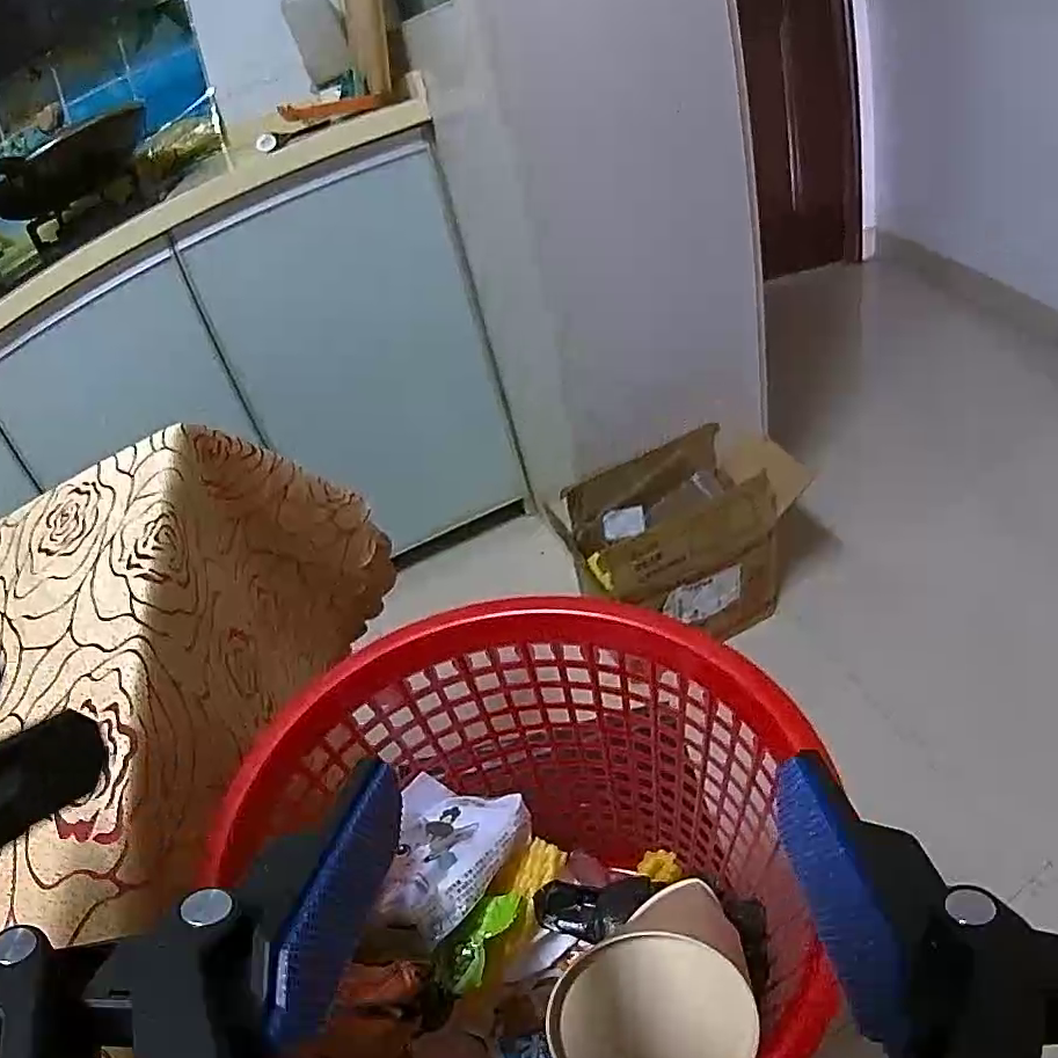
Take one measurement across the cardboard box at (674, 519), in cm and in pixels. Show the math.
True size: about 30.1 cm
Endpoints: (568, 489), (776, 548)
Size in the image = sqrt((776 - 568)^2 + (548 - 489)^2) = 216 px
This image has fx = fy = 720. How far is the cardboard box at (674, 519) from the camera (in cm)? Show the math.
Distance = focal length * true size / size in the image = 720 * 30.1 / 216 = 100.3 cm
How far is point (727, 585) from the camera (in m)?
0.996
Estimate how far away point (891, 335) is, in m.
1.613
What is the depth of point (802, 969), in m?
0.171
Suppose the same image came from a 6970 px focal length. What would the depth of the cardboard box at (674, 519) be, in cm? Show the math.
Distance = focal length * true size / size in the image = 6970 * 30.1 / 216 = 971.3 cm
